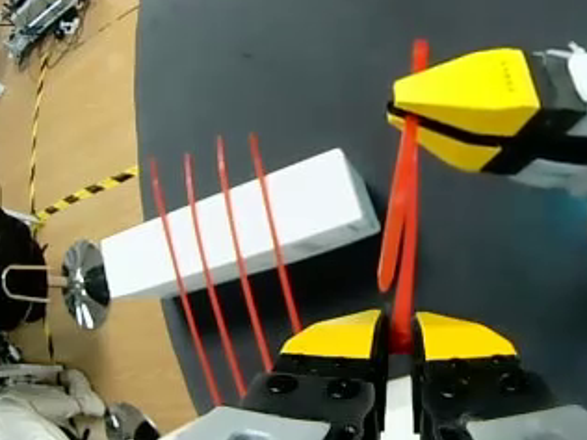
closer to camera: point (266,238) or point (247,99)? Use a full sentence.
Of point (266,238) and point (247,99), the shallower in depth is point (266,238).

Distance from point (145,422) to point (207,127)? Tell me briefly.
From point (207,127) to point (145,422) it is 146.3 centimeters.

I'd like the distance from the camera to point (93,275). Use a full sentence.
Seen from the camera, point (93,275) lies at a depth of 158.4 centimeters.

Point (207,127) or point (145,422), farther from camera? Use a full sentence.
Of point (207,127) and point (145,422), the one farther from the camera is point (145,422).

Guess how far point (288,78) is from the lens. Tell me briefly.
Judging by eye, point (288,78) is 47.1 centimeters from the camera.

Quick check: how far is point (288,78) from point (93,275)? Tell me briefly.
The distance from point (288,78) to point (93,275) is 149.4 centimeters.

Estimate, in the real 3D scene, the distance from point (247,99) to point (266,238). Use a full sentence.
Taking depth into account, point (247,99) and point (266,238) are 23.1 centimeters apart.

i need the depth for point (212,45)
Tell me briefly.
The picture puts point (212,45) at a depth of 52.4 centimeters.

